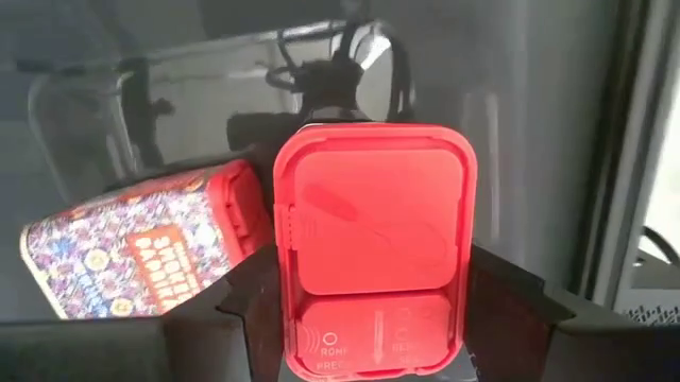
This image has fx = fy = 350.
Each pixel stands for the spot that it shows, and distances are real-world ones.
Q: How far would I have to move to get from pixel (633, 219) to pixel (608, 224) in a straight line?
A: About 1.1 centimeters apart.
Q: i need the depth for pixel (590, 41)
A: Close to 16.1 centimeters.
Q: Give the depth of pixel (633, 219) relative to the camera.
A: That's 17.5 centimeters.
